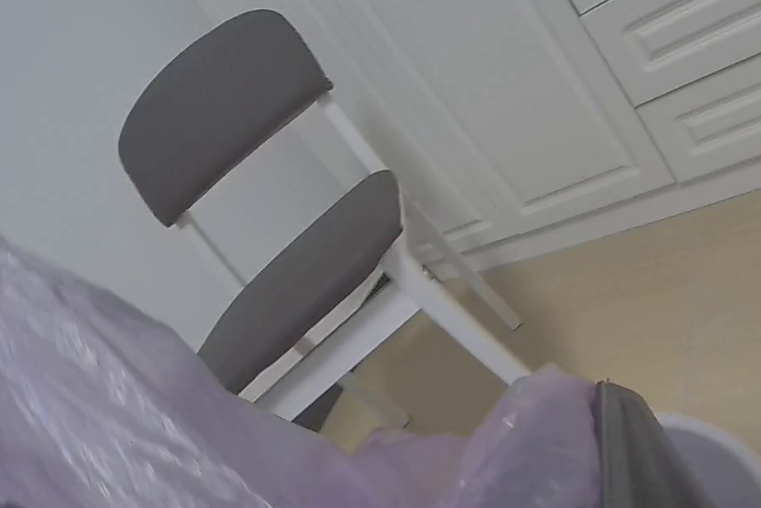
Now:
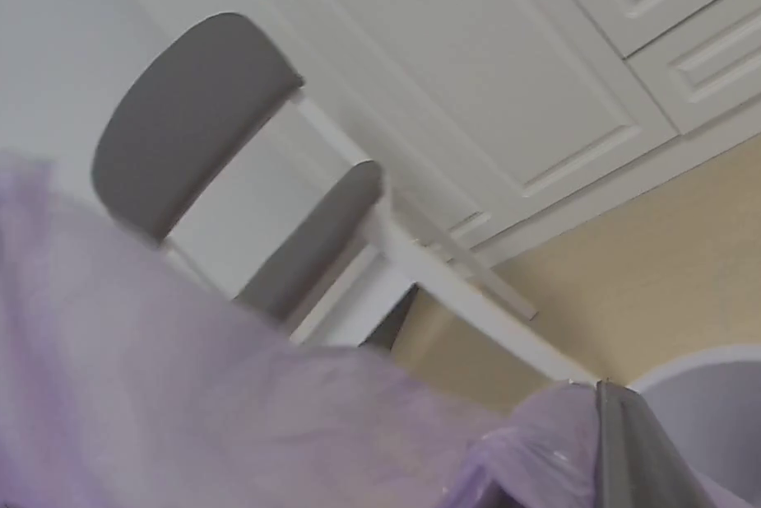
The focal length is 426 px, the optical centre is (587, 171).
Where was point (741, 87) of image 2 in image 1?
[740, 148]
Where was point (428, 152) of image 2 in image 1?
[438, 159]
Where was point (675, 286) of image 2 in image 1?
[649, 325]
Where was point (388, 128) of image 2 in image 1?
[404, 130]
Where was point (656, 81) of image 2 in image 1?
[662, 132]
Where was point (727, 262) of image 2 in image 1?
[699, 311]
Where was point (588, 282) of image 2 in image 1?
[571, 305]
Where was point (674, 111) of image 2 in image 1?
[674, 160]
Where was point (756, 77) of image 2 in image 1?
[755, 141]
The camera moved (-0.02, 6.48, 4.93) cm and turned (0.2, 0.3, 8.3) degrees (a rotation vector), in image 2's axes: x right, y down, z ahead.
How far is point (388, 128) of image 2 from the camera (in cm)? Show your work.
In image 1: (404, 130)
Lens distortion: too large to triangulate
Estimated depth ≈ 83.0 cm
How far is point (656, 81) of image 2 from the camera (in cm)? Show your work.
In image 1: (662, 132)
Lens distortion: small
Without the rotation = (662, 132) rotated by (-0.2, -0.3, -8.3) degrees = (653, 123)
Disparity in y = 123 - 81 = 42 px
Pixels from centre = 123 - 171 = -48 px
Depth = (focal length × move down - pixels from centre × move ahead) / disparity = (426 × 6.48 - (-48) × 4.93) / 42 = (2760.48 - (-236.64)) / 42 = 2997.12 / 42 = 71.4 cm
